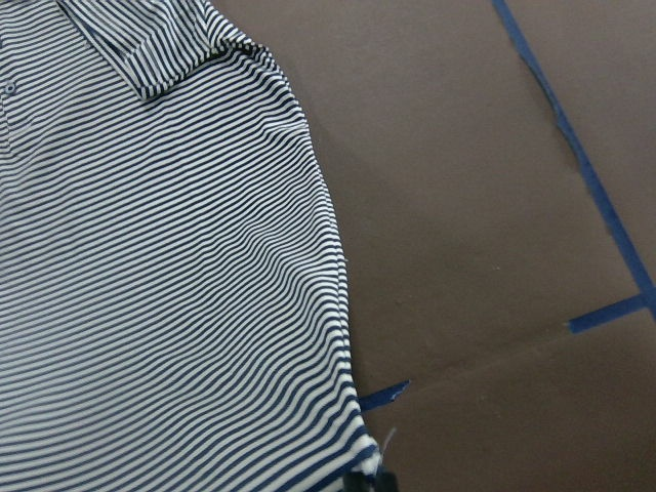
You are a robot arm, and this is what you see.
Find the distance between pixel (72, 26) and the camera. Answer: 42.3 cm
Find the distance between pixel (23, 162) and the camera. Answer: 38.4 cm
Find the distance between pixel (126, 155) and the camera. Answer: 37.6 cm
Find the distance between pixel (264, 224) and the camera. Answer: 34.7 cm
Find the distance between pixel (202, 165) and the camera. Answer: 36.7 cm
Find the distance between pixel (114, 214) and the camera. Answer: 36.4 cm
